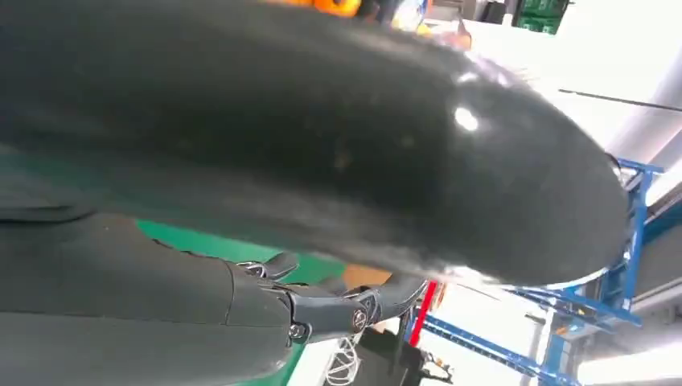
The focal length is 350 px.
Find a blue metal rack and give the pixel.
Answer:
(587,317)

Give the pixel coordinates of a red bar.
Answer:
[424, 305]

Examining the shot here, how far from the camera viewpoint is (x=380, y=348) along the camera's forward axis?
910mm

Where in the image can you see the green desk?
(233, 246)
